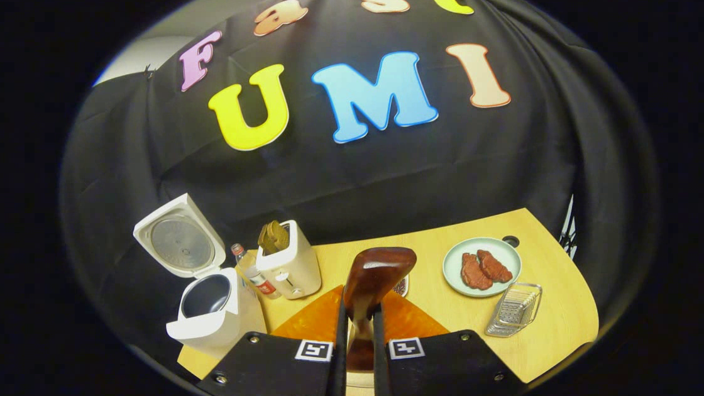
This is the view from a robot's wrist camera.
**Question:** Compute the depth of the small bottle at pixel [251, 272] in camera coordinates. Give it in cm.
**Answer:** 44.6 cm

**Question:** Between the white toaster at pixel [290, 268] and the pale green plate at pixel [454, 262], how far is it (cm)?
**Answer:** 40.0 cm

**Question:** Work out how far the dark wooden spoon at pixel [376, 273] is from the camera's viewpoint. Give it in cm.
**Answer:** 7.8 cm

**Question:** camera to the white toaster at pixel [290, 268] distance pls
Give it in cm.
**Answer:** 42.7 cm

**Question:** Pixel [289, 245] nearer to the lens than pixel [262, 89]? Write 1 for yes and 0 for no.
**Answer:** 1

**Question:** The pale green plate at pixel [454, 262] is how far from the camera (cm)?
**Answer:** 44.4 cm

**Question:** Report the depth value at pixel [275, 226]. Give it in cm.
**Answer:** 50.7 cm

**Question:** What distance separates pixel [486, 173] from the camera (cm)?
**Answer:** 59.6 cm

